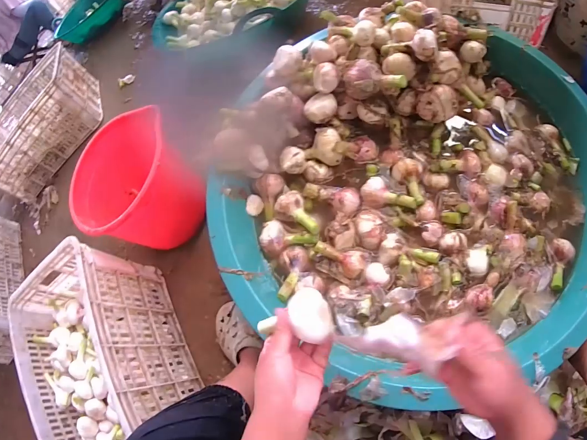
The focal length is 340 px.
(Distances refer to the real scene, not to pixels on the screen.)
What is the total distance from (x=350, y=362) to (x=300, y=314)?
0.24 m

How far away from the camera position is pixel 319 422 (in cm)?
58.3

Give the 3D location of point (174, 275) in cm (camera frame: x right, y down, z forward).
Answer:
(-29.9, 13.4, 80.0)

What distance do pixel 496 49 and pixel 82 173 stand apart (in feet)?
3.16

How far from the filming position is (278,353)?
1.065 feet

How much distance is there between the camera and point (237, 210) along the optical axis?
591 millimetres

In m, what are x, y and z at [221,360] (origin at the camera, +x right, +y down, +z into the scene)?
(-0.174, 0.319, 0.724)

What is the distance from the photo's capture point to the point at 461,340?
0.23 m

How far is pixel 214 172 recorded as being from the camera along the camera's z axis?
1.934 feet

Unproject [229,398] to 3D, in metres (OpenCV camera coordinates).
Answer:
(-0.104, 0.268, 0.459)

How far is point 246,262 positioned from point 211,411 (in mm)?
242

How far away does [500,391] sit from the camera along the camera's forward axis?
0.22 metres

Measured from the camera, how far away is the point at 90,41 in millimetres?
1444

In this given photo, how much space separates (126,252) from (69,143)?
60.1cm

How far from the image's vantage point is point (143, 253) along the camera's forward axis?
0.84 meters

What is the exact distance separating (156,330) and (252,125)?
1.516 ft

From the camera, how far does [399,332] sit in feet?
0.86
